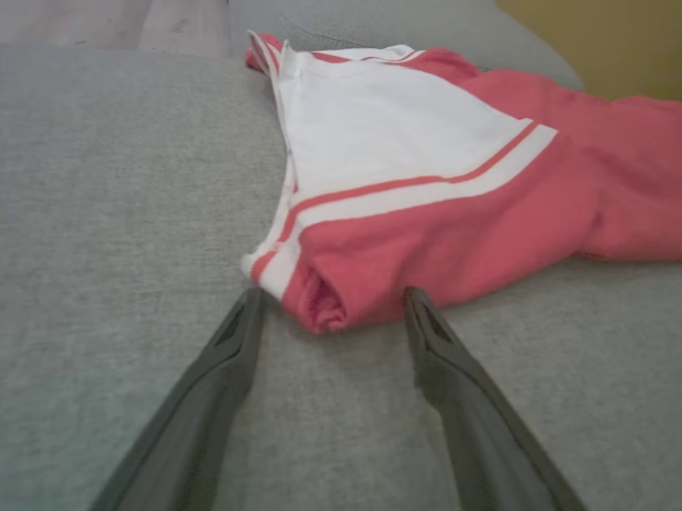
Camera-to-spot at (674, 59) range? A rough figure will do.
53 cm
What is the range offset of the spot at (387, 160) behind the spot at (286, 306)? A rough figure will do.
5 cm
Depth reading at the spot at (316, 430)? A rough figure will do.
8 cm
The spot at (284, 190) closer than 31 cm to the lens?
yes
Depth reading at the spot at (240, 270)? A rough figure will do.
11 cm
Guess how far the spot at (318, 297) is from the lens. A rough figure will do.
10 cm
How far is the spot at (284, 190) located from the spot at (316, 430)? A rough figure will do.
8 cm
